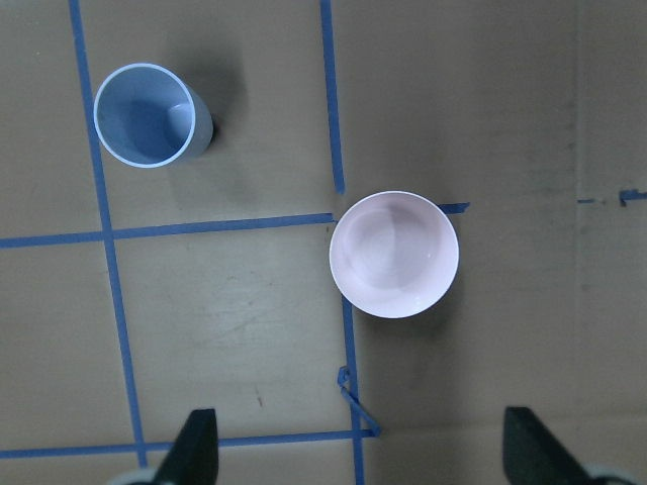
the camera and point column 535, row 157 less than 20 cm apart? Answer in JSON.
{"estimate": false}
